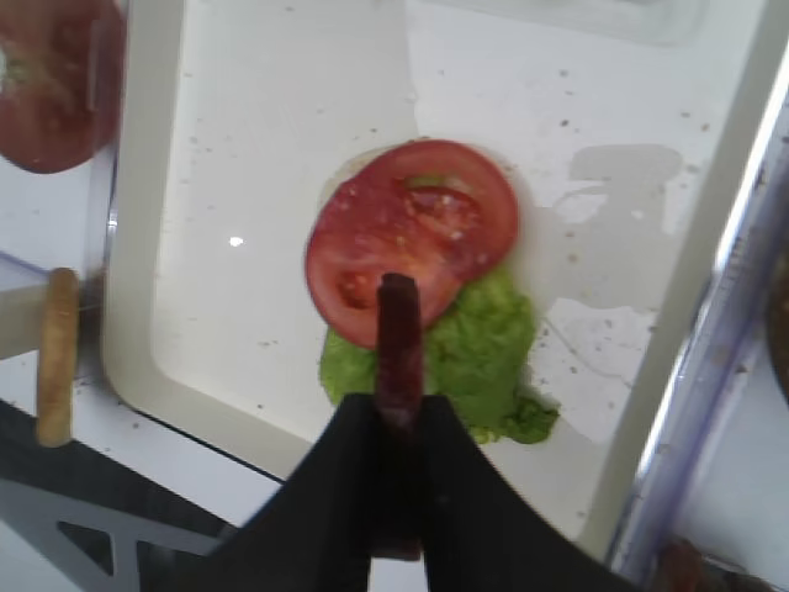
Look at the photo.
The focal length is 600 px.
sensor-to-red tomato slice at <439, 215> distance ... 231 millimeters
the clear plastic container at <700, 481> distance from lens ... 236 millimeters
